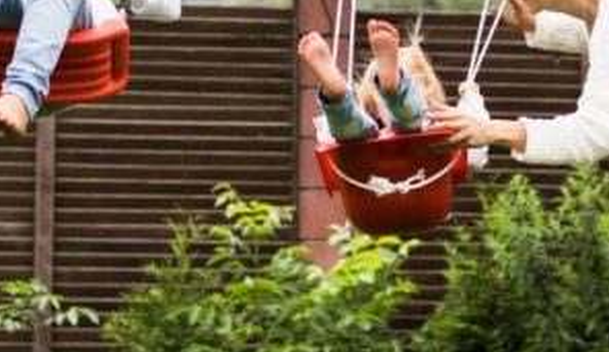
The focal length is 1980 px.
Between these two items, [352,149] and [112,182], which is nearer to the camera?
[352,149]

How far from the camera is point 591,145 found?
4460 millimetres

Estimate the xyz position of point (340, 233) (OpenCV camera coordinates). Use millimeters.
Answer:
(151, 241, 8308)

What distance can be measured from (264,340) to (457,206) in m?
1.23

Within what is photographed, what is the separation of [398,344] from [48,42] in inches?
136

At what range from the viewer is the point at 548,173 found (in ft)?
29.0

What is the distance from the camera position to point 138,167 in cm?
862

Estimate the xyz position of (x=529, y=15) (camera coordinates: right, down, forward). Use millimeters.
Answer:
(594, -423, 5191)

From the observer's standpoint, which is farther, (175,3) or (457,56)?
(457,56)

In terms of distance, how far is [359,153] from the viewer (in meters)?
5.25

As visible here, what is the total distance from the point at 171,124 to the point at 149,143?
0.43ft

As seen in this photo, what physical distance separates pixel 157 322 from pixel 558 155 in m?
3.91

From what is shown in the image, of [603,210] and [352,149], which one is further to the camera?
[603,210]

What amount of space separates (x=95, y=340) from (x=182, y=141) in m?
0.94

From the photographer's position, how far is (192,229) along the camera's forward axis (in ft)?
27.3

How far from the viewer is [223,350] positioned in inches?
317

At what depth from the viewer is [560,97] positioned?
8.70m

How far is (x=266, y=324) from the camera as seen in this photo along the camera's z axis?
26.8 ft

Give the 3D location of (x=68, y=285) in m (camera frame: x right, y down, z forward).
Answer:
(-1.01, 0.47, 8.56)

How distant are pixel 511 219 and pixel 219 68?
1446 millimetres

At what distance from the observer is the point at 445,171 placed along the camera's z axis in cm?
526
